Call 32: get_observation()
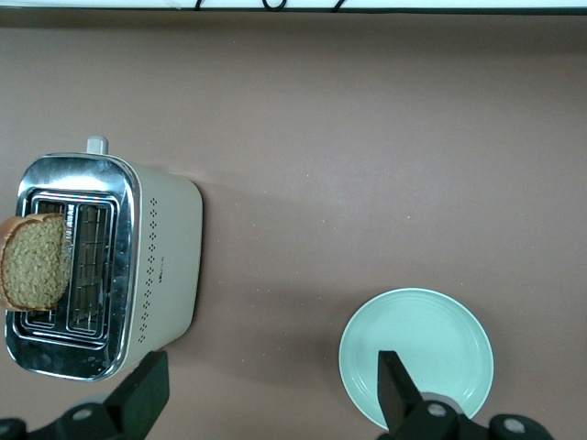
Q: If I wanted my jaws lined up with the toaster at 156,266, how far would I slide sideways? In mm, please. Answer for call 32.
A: 156 mm left
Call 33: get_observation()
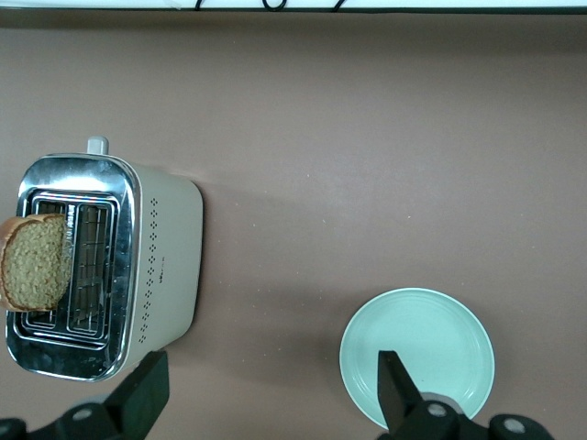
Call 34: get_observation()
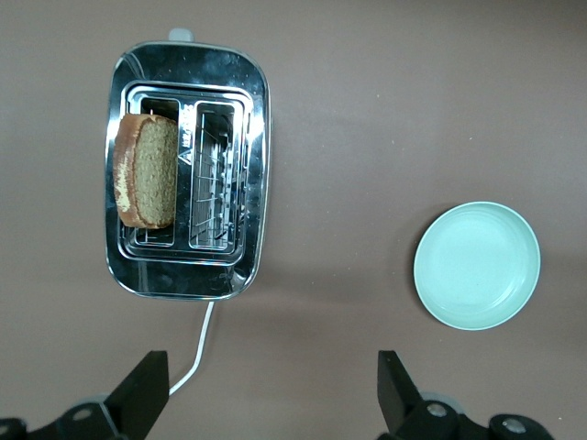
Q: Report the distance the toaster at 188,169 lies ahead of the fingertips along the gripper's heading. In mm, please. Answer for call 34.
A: about 183 mm
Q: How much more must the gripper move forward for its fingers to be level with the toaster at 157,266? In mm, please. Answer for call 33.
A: about 253 mm
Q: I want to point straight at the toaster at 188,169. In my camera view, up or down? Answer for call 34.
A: up
